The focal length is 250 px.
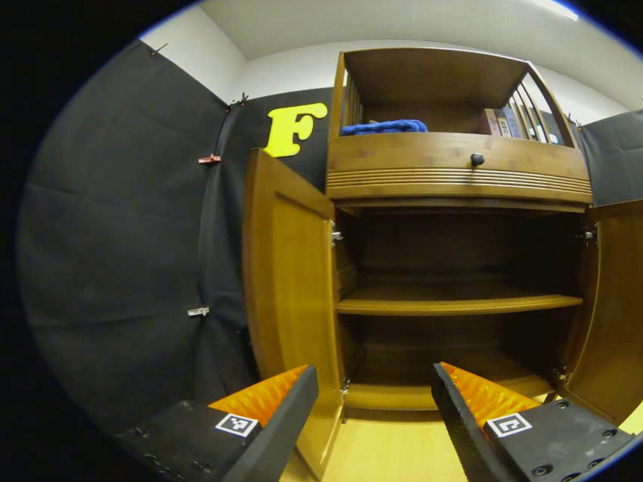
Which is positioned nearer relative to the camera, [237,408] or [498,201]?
[237,408]

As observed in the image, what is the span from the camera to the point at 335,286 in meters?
0.47

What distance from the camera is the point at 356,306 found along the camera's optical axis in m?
0.46

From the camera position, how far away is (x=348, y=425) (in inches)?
17.46

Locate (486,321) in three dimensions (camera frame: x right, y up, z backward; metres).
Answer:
(0.559, -0.318, -0.651)

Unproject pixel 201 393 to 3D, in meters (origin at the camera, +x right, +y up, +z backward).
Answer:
(-0.588, -0.726, -0.770)

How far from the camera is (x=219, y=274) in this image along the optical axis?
0.98 metres

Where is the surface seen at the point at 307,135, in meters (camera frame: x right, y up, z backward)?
(-0.079, 0.488, -0.915)

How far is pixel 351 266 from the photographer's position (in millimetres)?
628

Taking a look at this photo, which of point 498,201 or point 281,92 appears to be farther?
point 281,92

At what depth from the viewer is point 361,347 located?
750 mm

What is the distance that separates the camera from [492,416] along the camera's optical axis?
54 mm

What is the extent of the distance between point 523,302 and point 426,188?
322 millimetres

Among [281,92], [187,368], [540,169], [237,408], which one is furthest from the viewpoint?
[281,92]

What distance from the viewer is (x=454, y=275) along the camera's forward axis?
2.318ft

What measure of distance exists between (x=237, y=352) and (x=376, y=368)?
641 mm

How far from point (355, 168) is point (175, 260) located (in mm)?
793

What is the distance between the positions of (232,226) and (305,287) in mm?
782

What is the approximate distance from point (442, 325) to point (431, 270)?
0.23 metres

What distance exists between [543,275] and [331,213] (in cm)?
57.6

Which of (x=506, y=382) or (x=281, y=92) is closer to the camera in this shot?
(x=506, y=382)

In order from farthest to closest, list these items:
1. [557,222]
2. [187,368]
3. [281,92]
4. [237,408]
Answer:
[281,92]
[187,368]
[557,222]
[237,408]

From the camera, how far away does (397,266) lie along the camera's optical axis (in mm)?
774
